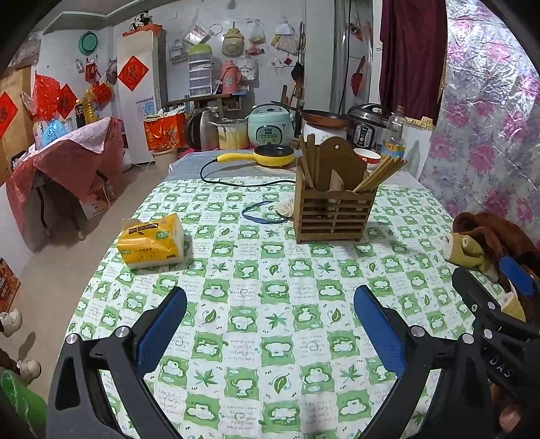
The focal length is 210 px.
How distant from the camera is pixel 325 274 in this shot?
34.8 centimetres

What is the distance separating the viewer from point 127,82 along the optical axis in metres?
1.456

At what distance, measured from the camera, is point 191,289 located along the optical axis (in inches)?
12.40

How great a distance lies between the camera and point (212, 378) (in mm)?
207

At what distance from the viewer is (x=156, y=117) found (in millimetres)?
1495

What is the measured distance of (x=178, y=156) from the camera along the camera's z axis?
1.768m

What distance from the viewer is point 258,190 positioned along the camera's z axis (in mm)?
567

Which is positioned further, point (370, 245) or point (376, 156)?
point (376, 156)

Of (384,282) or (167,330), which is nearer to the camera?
(167,330)

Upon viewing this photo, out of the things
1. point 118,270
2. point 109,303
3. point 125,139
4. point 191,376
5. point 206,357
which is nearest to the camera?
point 191,376

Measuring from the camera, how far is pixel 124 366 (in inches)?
1.83

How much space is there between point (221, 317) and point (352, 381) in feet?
0.682

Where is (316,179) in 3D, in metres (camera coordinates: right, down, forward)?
(0.075, -0.084, 0.333)

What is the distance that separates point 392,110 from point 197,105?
5.869ft

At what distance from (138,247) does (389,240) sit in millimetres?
511

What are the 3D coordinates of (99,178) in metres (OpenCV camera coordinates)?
(-1.513, -0.453, 1.321)

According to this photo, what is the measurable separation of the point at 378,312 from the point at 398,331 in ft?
0.057

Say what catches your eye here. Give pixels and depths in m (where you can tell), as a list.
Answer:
- yellow tissue pack (152, 241): 0.322 m
- green-checked tablecloth (263, 324): 0.277 m
- black cord (236, 185)
- slatted wooden utensil holder (332, 214): 0.378 m
- green cuff (474, 258)
- blue band (263, 214)
